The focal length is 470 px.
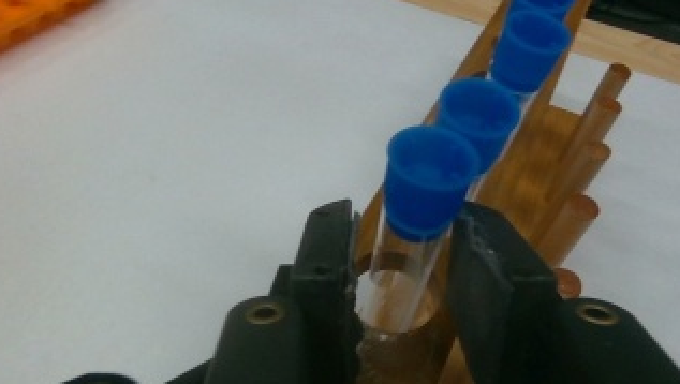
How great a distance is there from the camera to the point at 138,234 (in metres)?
0.225

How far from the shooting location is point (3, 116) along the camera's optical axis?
0.281m

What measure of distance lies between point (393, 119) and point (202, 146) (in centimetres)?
11.2

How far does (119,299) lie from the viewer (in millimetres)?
202

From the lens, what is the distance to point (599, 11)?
63.74 inches

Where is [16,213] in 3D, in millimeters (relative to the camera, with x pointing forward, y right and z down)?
(233, -159, 11)

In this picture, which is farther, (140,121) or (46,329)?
(140,121)

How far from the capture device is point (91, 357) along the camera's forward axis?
0.185 metres

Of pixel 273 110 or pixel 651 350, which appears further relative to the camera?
pixel 273 110

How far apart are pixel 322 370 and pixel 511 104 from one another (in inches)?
2.16

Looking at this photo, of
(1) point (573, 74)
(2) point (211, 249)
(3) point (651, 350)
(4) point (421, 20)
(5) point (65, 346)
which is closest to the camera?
(3) point (651, 350)

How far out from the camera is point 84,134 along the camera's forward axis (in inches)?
10.68

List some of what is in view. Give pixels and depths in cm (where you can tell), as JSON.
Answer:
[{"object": "wooden rack", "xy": [533, 174], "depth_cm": 23.3}, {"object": "blue cap", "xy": [430, 181]}]

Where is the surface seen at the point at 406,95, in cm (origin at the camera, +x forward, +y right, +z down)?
(29.8, 4.2, -6.1)

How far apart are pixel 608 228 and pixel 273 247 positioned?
16.7 cm

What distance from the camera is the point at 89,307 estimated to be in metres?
0.199

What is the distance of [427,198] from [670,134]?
0.919 feet

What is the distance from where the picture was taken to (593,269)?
0.700ft
